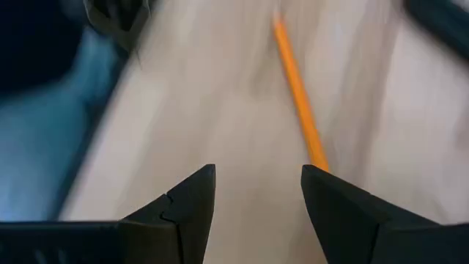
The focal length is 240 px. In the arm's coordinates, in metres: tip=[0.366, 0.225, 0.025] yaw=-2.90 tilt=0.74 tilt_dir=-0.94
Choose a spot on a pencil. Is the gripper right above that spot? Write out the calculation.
Pencil: pixel (300, 96)
Spot straight below the gripper: (272, 180)
Gap right in the picture ≈ 0.021 m
Gap up in the picture ≈ 0.048 m
Picture right, in the arm's axes = (cos(yaw), sin(yaw)) = (cos(-2.90), sin(-2.90)) = (-0.971, -0.239)
Picture up, in the arm's axes = (-sin(yaw), cos(yaw)) = (0.239, -0.971)
Move = gap right × picture right + gap up × picture up = 0.021 × (-0.971, -0.239) + 0.048 × (0.239, -0.971) = (-0.009, -0.052) m
Goal = tip + move = (0.366, 0.225) + (-0.009, -0.052) = (0.357, 0.173) m
Length of the move = √((-0.009)² + (-0.052)²) = 0.053 m
Lined up (within 0.02 m)? 0.053 ≥ 0.02, so no
